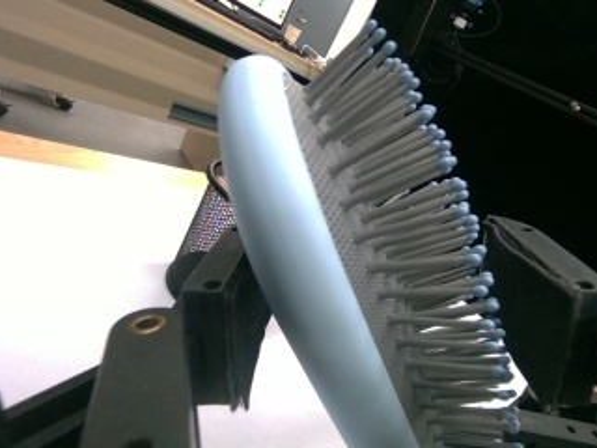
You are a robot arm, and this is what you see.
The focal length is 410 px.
How do the hairbrush at [312, 280] and pixel [71, 193] compare, which is closer to the camera?
[a] the hairbrush at [312, 280]
[b] pixel [71, 193]
Answer: [a]
Of pixel [92, 254] and pixel [155, 58], which one is farther from the camera?
[a] pixel [92, 254]
[b] pixel [155, 58]
Answer: [b]
Taking 5 m as the threshold, is pixel [187, 140] beyond it from the camera?
[a] No
[b] Yes
Answer: [a]
Is pixel [431, 94] out past 0.7 m from the camera?
[a] Yes
[b] No
Answer: [a]
